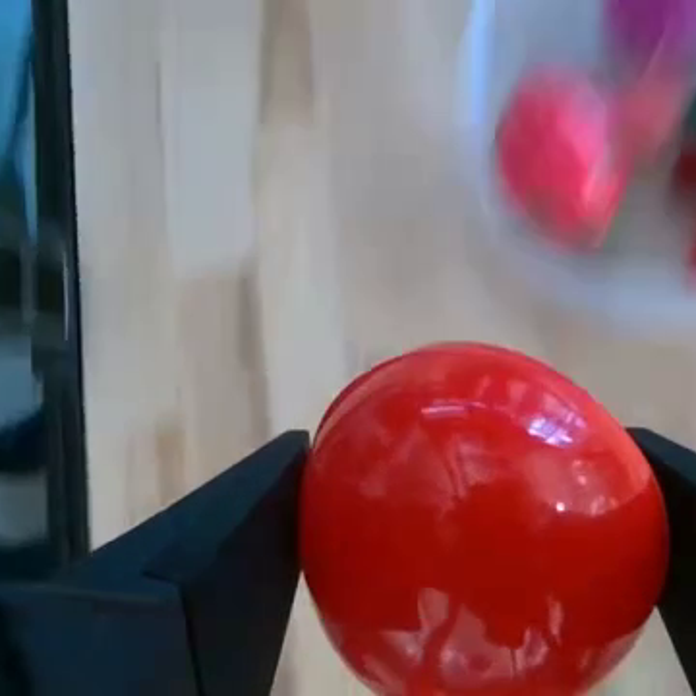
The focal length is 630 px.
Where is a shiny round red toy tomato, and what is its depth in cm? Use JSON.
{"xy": [486, 528], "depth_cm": 7.7}
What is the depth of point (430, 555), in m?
0.078
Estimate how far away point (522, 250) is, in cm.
28.1
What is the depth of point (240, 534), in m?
0.073
